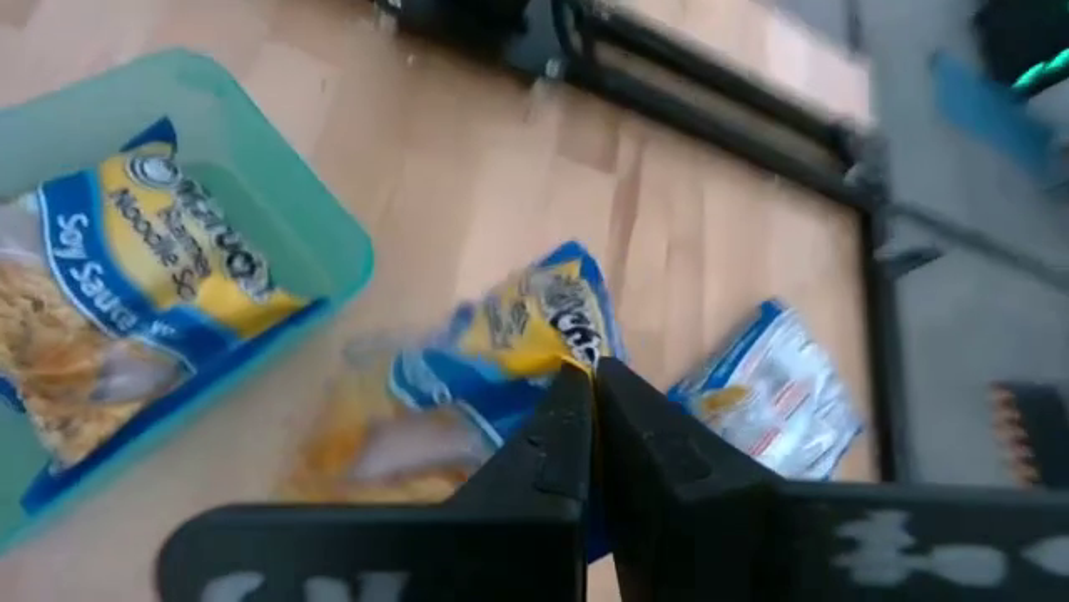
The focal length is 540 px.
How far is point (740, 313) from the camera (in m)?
0.402
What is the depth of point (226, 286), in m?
0.230
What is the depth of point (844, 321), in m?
0.445
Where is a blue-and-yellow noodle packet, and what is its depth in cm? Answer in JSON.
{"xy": [139, 291], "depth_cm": 21.3}
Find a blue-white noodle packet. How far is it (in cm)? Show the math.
Location: (762, 392)
Opposite edges: (725, 348), (834, 466)
Apparent size = √((834 − 725)² + (466 − 348)²) = 161 px
True size ≈ 10.8 cm
Depth = focal length × true size / apparent size = 540 × 10.8 / 161 = 36.2 cm
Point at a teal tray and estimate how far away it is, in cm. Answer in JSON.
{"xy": [64, 131], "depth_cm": 21.8}
